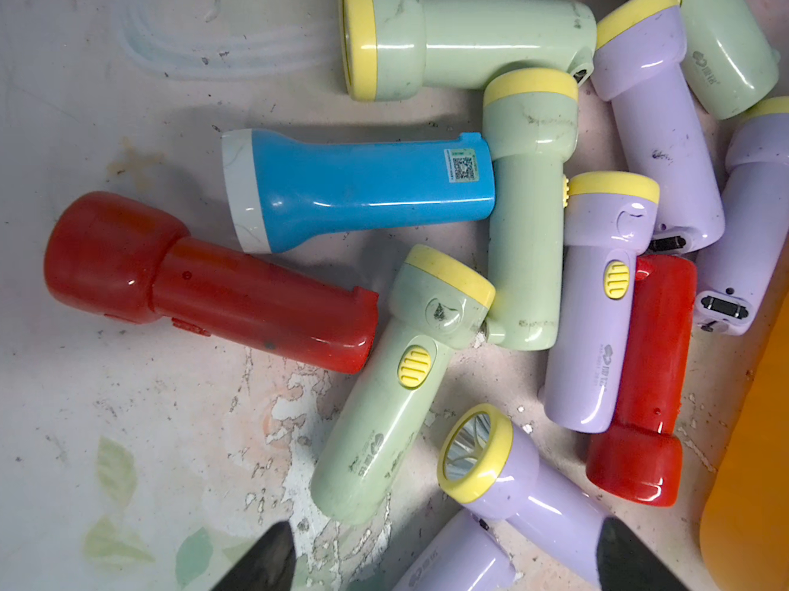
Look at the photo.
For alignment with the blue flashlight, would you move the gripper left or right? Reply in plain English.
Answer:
Aligning the TCP with the blue flashlight requires a shift to the left.
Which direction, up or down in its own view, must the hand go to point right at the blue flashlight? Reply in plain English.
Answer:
Seen from the hand camera, aiming at the blue flashlight calls for a shift up.
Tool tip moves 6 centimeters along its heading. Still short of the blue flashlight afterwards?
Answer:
yep
